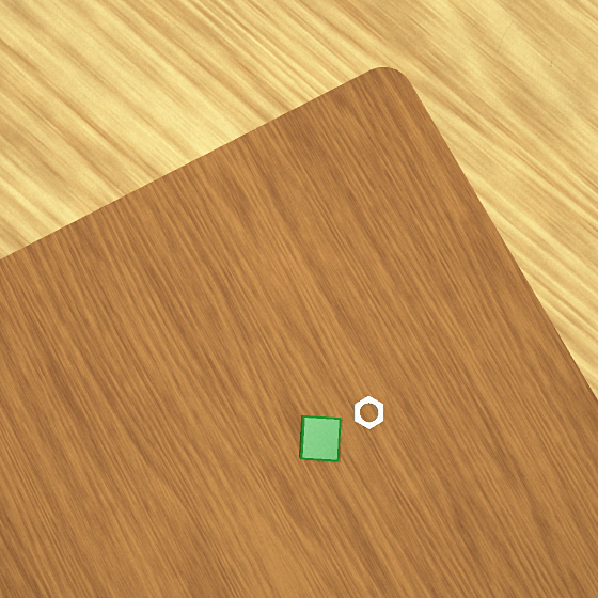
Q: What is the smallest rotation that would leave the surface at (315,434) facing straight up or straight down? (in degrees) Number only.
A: 0
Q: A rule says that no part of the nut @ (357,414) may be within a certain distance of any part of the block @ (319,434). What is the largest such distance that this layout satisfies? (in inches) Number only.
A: 0.4
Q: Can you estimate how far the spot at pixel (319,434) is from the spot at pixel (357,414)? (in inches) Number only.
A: 1.3
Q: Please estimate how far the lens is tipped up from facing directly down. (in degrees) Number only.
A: 8
